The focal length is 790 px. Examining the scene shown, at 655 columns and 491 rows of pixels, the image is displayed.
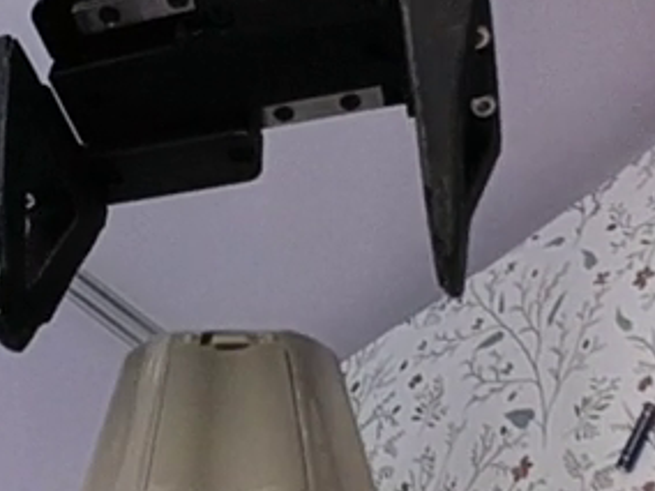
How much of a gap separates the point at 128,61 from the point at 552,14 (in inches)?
21.10

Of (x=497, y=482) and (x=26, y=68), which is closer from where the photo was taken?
(x=26, y=68)

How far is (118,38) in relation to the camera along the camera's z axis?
20.6cm

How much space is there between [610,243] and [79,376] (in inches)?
23.98

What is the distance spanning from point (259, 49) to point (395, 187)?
58.9 cm

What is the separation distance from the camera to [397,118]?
0.745 meters

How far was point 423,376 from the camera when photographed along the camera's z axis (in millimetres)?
714

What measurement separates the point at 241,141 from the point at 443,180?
83 mm

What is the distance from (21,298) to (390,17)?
0.114m

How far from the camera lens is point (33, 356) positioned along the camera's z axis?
857mm

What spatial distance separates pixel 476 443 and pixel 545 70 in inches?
13.17

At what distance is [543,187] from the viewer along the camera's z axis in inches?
29.81

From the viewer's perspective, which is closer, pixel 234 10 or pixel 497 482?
pixel 234 10

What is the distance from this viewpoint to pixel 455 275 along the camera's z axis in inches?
6.19

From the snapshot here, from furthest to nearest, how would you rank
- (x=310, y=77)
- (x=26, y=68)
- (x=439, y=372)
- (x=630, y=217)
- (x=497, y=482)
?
(x=439, y=372)
(x=630, y=217)
(x=497, y=482)
(x=310, y=77)
(x=26, y=68)

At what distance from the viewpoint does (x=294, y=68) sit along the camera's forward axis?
213 millimetres

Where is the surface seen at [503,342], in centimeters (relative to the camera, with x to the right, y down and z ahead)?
(14.8, 8.1, 64.8)

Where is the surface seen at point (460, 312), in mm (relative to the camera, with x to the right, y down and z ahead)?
(126, 63, 739)

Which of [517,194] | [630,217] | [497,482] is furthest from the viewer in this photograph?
[517,194]

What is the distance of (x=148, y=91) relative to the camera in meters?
0.216

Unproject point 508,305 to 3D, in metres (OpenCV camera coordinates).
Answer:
(0.159, 0.053, 0.680)

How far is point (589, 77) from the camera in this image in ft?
2.237
